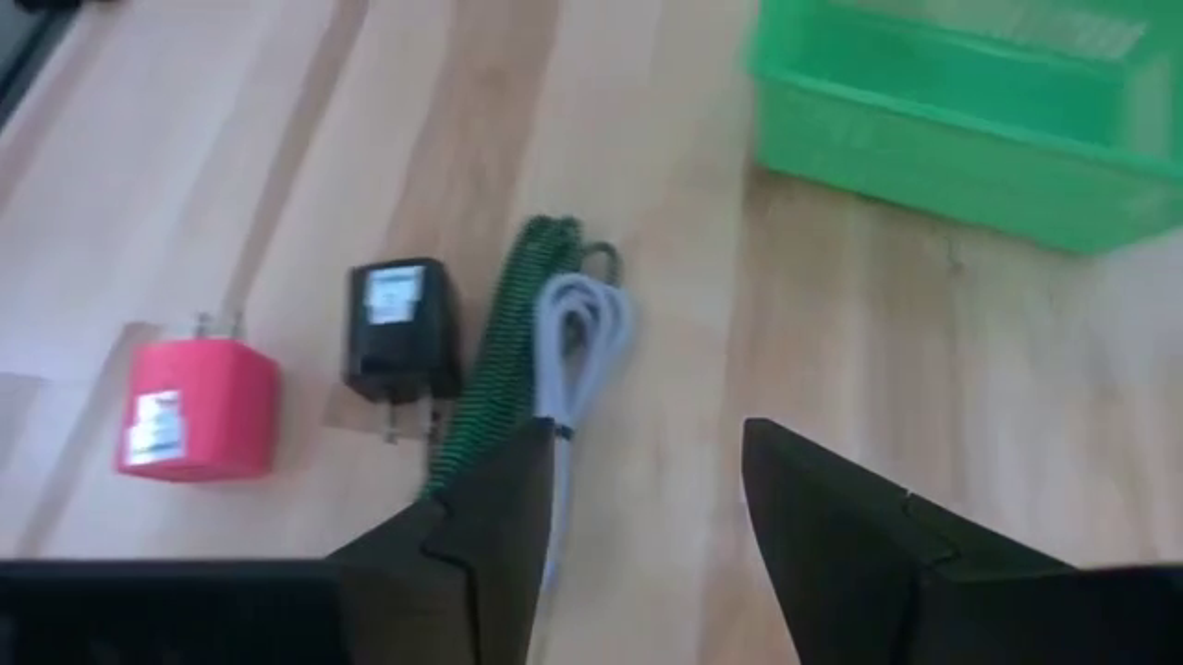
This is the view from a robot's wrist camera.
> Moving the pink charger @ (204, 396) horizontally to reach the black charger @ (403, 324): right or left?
right
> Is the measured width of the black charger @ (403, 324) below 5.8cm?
yes
